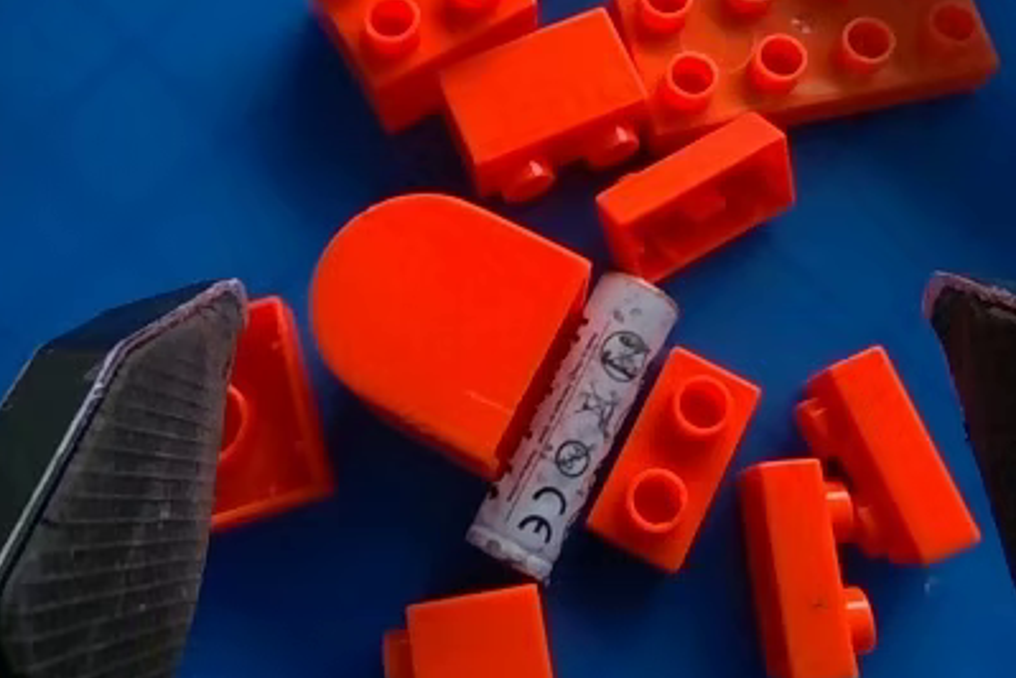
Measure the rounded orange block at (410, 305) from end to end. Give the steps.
Real size ≈ 3.4 cm
Edges: (319, 260), (549, 375)
Size in pixels = sqrt((549 - 319)^2 + (375 - 260)^2) = 257 px
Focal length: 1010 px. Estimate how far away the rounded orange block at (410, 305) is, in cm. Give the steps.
Depth = focal length * real size / size in pixels = 1010 * 3.4 / 257 = 13.4 cm
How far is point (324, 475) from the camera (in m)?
0.146
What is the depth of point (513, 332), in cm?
13.4
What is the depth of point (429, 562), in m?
0.148
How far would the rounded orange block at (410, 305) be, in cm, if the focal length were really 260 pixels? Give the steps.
Depth = focal length * real size / size in pixels = 260 * 3.4 / 257 = 3.4 cm
